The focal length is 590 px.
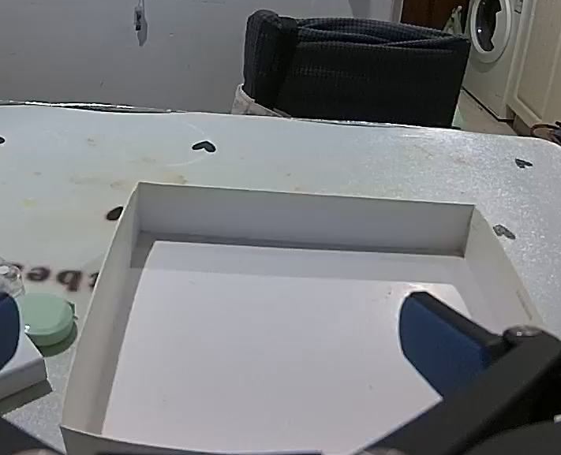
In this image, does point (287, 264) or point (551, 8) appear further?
point (551, 8)

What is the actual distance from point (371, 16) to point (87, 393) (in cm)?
115.9

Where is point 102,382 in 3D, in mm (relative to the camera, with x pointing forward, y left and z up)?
(368, 115, -105)

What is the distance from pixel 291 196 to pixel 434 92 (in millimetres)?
517

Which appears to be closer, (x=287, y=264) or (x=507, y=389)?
(x=507, y=389)

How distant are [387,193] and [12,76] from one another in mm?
1054

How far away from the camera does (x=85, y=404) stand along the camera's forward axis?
13.22 inches

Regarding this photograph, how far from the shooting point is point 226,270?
49.3 centimetres

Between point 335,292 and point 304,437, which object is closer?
point 304,437

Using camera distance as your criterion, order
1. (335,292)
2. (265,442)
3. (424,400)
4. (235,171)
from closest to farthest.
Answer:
(265,442)
(424,400)
(335,292)
(235,171)

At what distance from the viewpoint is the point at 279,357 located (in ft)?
1.362

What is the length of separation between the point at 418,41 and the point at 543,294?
52.3 cm

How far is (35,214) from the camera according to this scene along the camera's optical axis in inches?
20.62

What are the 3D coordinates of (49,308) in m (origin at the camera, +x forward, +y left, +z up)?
(0.406, 0.167, -0.063)

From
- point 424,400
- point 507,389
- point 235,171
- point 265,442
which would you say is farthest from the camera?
point 235,171

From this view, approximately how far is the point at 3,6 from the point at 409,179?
105.4 centimetres

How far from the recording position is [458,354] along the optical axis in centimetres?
10.7

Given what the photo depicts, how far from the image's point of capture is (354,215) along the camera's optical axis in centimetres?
52.7

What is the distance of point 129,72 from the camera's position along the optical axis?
4.296 ft

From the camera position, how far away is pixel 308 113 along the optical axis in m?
0.924

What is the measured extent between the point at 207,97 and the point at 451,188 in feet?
2.726

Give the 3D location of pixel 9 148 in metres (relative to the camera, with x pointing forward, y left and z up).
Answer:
(0.624, 0.312, 0.086)

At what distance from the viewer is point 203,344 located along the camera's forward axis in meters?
0.416
